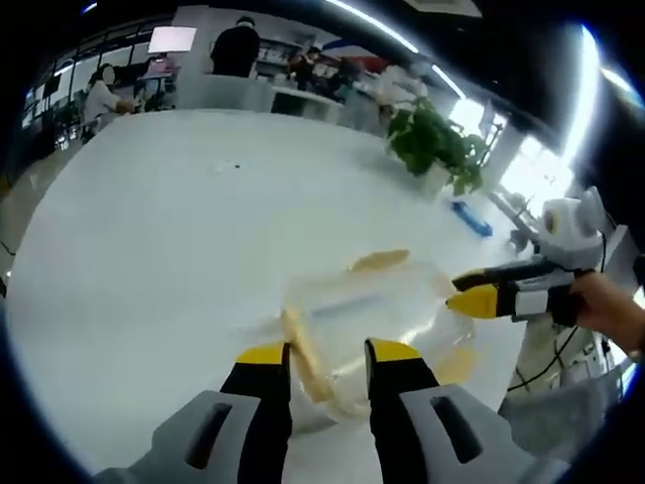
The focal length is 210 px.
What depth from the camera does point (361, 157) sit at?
693 mm

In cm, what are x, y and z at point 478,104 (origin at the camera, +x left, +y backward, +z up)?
(-320.8, -299.8, 298.3)

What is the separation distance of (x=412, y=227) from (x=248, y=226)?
1.069ft

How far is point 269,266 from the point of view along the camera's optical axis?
23.6 centimetres

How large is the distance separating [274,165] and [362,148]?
0.505m

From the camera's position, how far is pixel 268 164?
424 millimetres

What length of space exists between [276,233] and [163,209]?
0.574ft

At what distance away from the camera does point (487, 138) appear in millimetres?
1438

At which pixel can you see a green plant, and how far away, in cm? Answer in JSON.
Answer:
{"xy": [433, 146], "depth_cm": 52.1}

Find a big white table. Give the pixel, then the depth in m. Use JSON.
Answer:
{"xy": [151, 232], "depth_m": 0.202}

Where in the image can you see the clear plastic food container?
(368, 314)

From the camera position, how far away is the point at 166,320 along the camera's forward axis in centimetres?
14.6

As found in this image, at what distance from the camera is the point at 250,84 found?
686mm

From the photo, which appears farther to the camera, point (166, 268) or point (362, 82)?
point (362, 82)

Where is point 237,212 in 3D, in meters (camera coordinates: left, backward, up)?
(0.130, -0.284, 0.045)

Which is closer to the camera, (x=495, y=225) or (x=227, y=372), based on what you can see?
(x=227, y=372)

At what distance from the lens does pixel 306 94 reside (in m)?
2.290

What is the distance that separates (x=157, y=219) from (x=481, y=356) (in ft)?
1.640

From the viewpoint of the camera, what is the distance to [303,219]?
0.322 metres

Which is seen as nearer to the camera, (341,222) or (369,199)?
(341,222)
